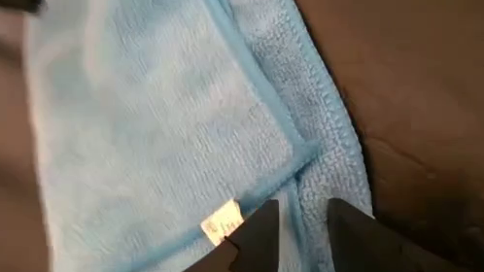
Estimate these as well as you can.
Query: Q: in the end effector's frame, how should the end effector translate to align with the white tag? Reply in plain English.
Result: Shift it 3.2cm left and 1.7cm down.
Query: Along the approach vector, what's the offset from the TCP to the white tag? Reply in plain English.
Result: 2.0cm.
